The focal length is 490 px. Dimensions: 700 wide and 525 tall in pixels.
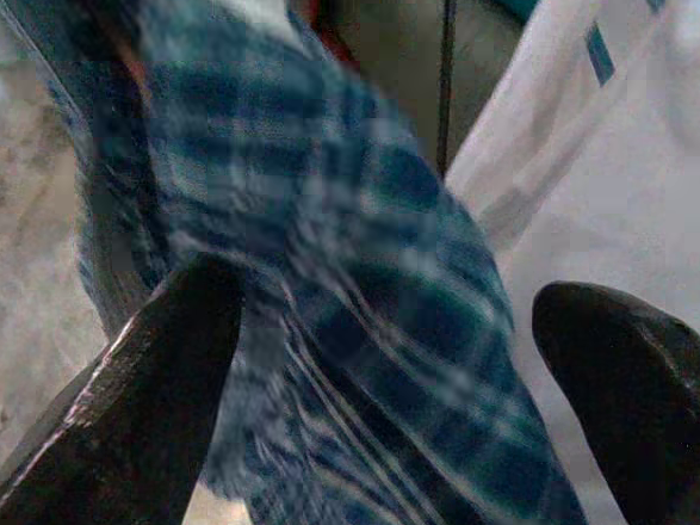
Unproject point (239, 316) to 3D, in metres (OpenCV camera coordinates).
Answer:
(-0.022, 0.011, 0.098)

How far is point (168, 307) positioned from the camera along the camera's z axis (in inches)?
2.92

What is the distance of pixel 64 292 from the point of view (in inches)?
34.69

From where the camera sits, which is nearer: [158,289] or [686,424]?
[686,424]

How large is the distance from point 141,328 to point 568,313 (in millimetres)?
74

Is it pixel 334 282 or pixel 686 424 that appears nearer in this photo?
pixel 686 424

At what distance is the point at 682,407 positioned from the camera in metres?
0.06

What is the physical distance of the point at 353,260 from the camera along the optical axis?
82 millimetres

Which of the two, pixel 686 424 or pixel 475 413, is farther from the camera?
pixel 475 413

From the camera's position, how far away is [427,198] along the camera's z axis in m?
0.08

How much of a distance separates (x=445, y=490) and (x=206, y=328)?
50mm

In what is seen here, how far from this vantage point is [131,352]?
2.60 inches

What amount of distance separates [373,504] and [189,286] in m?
0.06

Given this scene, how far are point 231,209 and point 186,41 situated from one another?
0.092 feet

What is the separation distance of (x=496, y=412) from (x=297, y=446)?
0.06 metres

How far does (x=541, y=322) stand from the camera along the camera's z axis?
0.10m

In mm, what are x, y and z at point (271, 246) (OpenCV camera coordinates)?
(-14, -3, 90)

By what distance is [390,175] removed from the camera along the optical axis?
79 mm

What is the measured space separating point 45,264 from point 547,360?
3.309ft

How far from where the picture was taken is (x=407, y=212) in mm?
79

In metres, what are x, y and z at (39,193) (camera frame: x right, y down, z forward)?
(-0.618, -0.137, 0.979)
